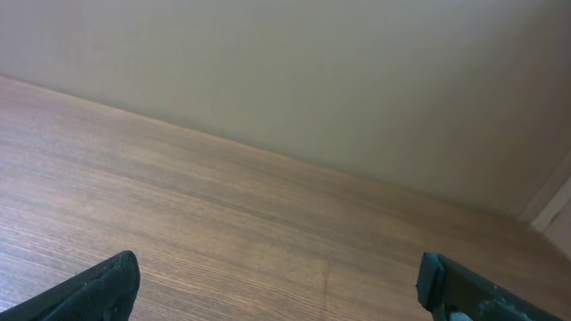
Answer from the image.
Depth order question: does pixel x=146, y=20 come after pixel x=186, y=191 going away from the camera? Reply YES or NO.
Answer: YES
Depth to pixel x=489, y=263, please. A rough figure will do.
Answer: About 47 cm
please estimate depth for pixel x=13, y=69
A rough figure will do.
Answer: About 64 cm
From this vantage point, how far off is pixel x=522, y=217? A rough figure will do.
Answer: About 65 cm
